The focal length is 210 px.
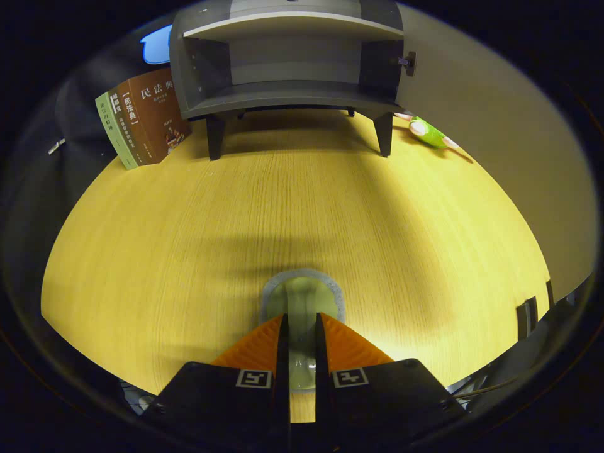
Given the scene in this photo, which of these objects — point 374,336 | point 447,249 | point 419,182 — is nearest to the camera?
point 374,336

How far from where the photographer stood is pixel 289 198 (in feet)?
0.436

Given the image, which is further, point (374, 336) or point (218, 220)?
point (218, 220)

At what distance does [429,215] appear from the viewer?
0.126 metres

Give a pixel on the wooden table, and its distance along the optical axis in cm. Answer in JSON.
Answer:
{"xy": [297, 207], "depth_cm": 12.8}

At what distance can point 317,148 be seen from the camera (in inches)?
6.85

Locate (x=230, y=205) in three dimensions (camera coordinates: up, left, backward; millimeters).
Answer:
(16, 47, -129)

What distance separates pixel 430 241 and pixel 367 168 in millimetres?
83

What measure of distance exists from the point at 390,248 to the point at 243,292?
84 millimetres

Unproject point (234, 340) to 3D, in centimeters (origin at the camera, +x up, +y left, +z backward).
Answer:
(-5.9, 3.1, -7.7)

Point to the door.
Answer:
[482,109]

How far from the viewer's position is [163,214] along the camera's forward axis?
0.124m

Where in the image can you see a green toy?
[429, 132]

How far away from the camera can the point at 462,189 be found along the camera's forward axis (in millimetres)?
149

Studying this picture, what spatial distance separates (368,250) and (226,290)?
79 millimetres

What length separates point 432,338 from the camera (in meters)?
0.074

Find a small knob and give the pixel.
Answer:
(409,63)

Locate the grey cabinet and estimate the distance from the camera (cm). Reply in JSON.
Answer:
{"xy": [284, 94], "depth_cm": 11.9}

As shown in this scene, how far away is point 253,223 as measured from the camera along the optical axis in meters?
0.120

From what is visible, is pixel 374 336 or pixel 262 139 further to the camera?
pixel 262 139

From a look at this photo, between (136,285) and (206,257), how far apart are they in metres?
0.054

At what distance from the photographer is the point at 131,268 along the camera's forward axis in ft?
0.317

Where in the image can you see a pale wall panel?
(498, 138)
